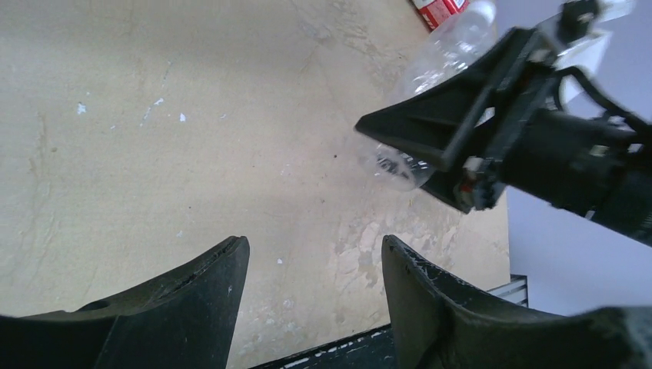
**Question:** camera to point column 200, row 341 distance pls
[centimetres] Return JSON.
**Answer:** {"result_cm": 9.3}

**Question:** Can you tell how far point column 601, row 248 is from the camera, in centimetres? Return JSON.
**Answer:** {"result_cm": 59.3}

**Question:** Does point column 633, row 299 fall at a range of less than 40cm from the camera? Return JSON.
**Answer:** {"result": false}

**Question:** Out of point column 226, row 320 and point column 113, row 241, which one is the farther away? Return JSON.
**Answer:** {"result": "point column 113, row 241"}

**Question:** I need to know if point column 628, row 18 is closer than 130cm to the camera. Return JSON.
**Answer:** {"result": true}

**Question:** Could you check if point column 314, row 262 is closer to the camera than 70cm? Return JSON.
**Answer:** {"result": true}

